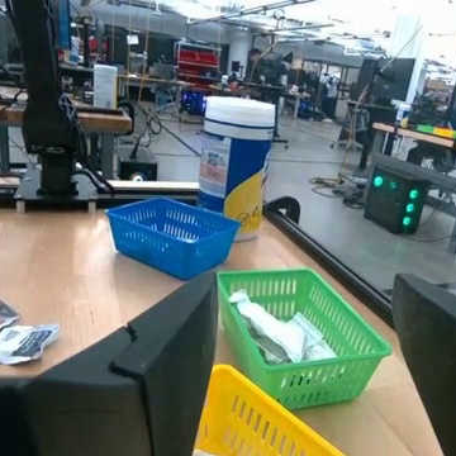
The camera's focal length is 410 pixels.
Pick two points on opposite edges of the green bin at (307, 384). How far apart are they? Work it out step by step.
Real size ≈ 16.8 cm
Opposite edges: (227, 272), (356, 396)
Size in the image = √((356 − 227)² + (396 − 272)²) = 179 px
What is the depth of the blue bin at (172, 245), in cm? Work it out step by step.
Real size ≈ 16.7 cm
Opposite edges: (107, 216), (226, 255)
Size in the image = √((226 − 107)² + (255 − 216)²) = 125 px
Depth = focal length × real size ÷ size in the image = 410 × 16.7 ÷ 125 = 54.8 cm
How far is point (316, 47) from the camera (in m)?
4.277
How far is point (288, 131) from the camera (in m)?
4.707
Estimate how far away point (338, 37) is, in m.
4.199
